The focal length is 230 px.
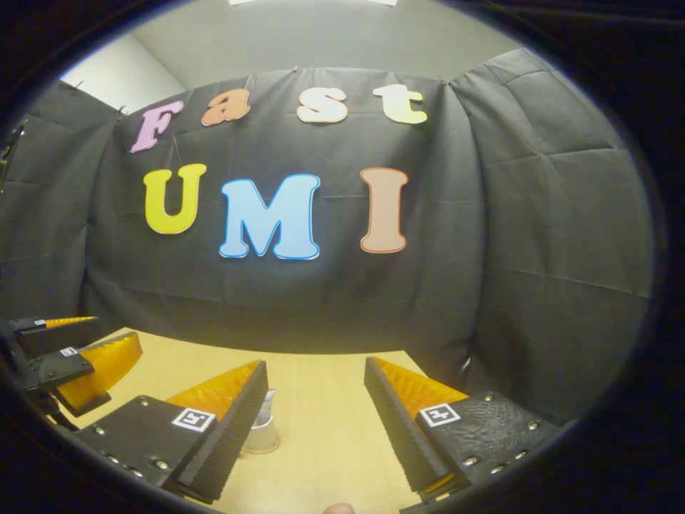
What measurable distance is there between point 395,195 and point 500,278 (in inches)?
17.46

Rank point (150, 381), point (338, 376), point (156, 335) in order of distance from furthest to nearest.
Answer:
point (156, 335)
point (338, 376)
point (150, 381)

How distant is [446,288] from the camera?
699 millimetres

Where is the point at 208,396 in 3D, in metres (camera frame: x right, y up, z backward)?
(-0.063, -0.079, -0.079)

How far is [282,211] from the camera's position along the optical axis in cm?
69.8

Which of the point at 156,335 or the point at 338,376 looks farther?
the point at 156,335

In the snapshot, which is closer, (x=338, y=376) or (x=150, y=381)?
(x=150, y=381)

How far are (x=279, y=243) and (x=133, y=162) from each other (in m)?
0.892

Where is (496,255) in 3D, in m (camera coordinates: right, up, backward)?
(0.491, 0.011, -0.611)

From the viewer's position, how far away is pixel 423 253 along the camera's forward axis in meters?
0.715

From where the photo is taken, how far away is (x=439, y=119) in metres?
0.714

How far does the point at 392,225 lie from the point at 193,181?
0.737 metres

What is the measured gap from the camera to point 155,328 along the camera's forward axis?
0.649 m

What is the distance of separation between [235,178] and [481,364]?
43.89 inches

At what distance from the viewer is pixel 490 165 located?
0.628m

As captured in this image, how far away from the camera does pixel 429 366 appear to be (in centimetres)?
71.2

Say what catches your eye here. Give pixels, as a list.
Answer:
- round coaster (265, 450)
- toothpaste tube (267, 407)

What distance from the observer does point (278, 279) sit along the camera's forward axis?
0.704 m
